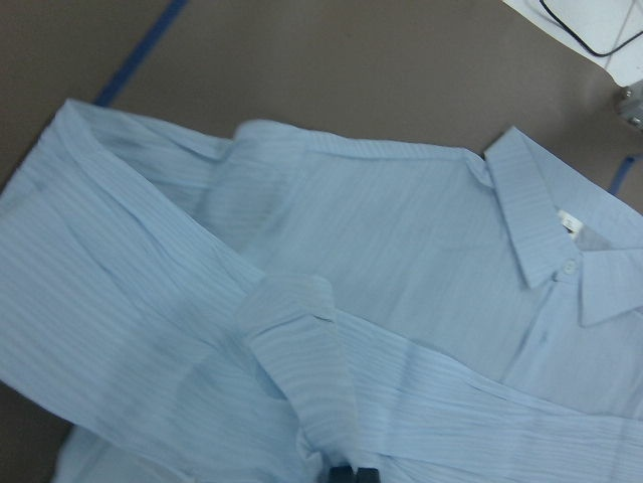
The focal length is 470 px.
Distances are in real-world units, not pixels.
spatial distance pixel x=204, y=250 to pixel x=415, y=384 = 18.6 centimetres
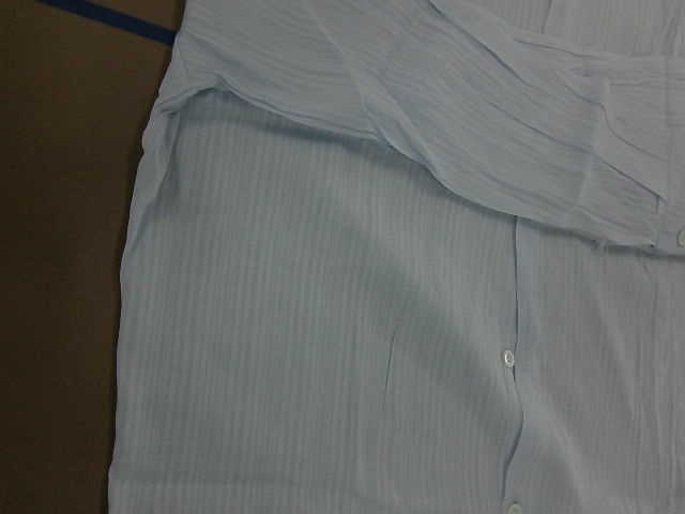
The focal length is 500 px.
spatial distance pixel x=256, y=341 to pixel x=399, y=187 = 13.7 centimetres
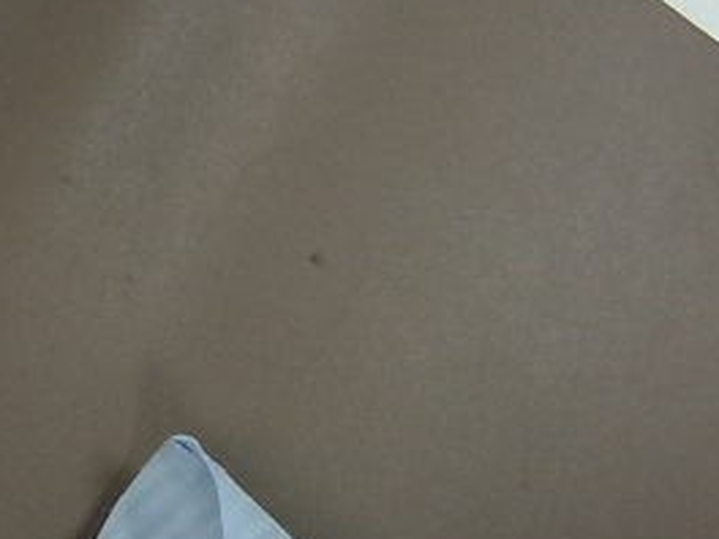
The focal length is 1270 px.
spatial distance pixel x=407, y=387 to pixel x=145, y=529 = 7.1 centimetres
